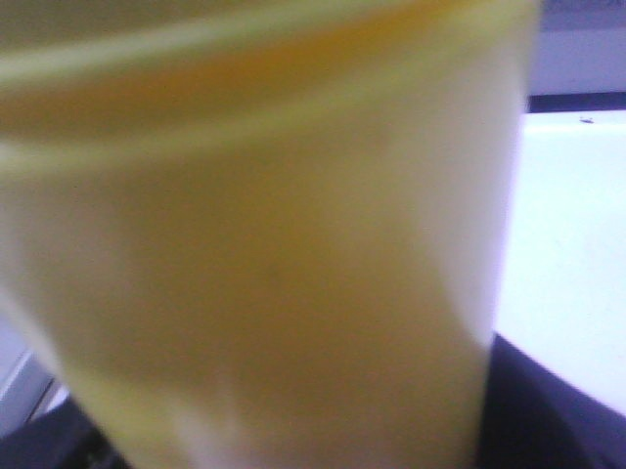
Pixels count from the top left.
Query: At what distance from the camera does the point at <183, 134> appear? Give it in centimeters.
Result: Roughly 6.8 centimeters.
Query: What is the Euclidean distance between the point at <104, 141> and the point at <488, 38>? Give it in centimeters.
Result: Just about 6.9 centimeters.
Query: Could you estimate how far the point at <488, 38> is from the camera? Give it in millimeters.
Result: Roughly 89 millimeters from the viewpoint.
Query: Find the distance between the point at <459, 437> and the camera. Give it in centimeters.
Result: It's about 6.7 centimeters away.
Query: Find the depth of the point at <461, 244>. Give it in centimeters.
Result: 8.1 centimeters, roughly.
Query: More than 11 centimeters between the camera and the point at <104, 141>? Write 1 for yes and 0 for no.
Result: 0
